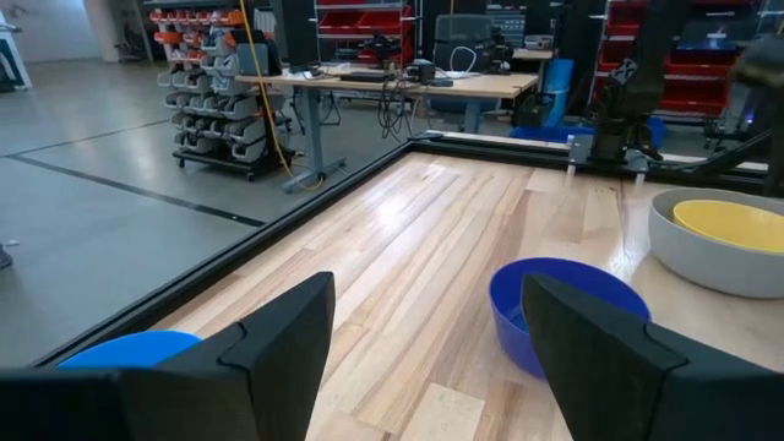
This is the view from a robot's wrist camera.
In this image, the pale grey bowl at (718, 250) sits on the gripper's right.
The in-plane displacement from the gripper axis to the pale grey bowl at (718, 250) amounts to 29.1 centimetres right and 9.3 centimetres down.
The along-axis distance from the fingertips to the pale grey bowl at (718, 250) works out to 24.1 centimetres.
